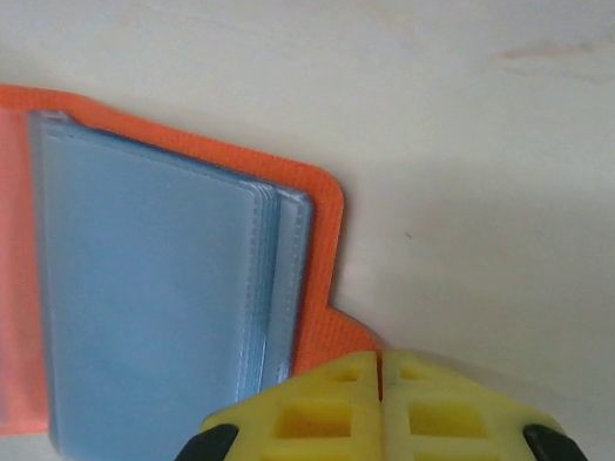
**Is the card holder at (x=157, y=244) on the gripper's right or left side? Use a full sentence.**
Relative to my fingers, the card holder at (x=157, y=244) is on my left.

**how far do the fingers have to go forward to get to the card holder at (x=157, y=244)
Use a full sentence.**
The card holder at (x=157, y=244) lies ahead of the gripper tips, along the gripper axis, by 17 mm.

